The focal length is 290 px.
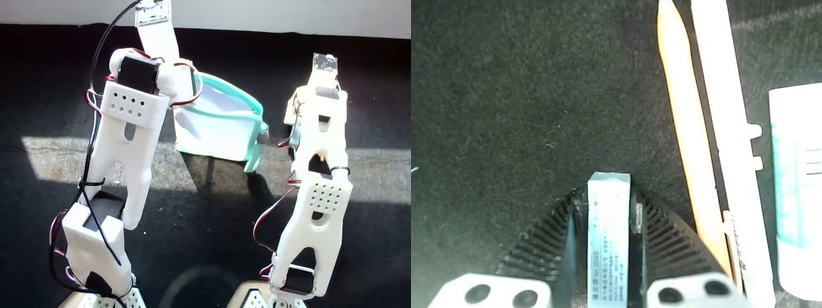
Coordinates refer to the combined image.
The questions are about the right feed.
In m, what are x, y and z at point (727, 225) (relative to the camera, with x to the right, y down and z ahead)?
(0.047, 0.031, 0.120)

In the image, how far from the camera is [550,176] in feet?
0.408

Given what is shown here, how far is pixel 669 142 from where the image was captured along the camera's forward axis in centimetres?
11.9

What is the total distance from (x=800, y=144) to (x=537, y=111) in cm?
10.4

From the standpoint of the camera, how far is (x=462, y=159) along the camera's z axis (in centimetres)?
12.6

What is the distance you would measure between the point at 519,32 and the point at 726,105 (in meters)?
0.085

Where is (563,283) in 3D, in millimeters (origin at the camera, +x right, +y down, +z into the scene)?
(-15, 40, 87)

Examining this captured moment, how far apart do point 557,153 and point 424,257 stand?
0.081m

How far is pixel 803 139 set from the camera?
0.366 ft

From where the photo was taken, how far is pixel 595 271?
0.382ft

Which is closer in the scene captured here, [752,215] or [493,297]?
[493,297]

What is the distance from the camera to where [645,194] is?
0.119 meters

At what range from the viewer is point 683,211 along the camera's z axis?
0.123m

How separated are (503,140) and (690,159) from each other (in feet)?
0.254

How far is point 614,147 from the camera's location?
12.1cm

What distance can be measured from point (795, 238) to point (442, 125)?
0.501 ft

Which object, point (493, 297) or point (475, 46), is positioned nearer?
point (493, 297)

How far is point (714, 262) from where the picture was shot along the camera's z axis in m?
0.085

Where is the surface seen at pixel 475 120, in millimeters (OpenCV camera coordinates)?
(-58, -12, 122)

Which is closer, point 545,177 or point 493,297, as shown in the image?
point 493,297

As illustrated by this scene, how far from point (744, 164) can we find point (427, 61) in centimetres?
13.2
